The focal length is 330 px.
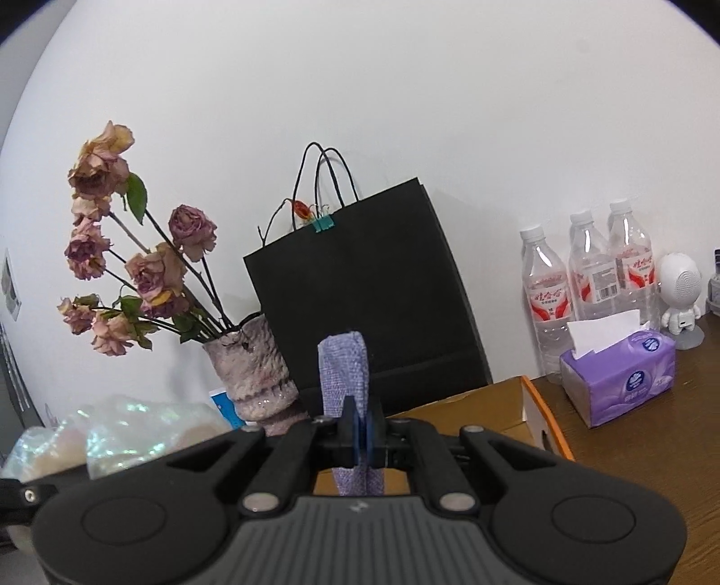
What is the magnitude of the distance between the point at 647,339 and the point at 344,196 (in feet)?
1.476

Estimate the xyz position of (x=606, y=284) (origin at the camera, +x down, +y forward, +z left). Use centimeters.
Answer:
(-5.4, 34.8, -32.1)

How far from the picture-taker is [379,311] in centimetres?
38.5

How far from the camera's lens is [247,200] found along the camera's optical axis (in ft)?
1.678

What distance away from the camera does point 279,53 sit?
0.402 meters

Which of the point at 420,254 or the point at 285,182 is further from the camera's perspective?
the point at 285,182

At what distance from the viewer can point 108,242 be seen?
34.9 cm

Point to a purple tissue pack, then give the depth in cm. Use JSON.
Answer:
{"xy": [621, 374], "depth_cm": 27.8}

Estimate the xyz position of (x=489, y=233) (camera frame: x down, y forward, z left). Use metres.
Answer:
(-0.128, 0.428, -0.180)

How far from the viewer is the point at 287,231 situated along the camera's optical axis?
1.670 ft

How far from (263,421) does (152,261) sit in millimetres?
302

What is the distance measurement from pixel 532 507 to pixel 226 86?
65.8cm

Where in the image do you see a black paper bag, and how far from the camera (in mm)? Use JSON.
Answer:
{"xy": [369, 297], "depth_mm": 383}

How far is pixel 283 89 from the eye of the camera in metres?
0.426

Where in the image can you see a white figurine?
(680, 293)

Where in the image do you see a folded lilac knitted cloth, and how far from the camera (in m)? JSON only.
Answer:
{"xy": [344, 374], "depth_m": 0.135}

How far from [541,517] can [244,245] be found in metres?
0.573

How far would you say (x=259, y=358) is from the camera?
484 millimetres

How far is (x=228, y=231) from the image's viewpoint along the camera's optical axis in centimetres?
54.1

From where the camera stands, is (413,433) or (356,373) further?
(356,373)

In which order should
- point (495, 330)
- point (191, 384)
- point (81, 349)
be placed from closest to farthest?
point (495, 330), point (191, 384), point (81, 349)
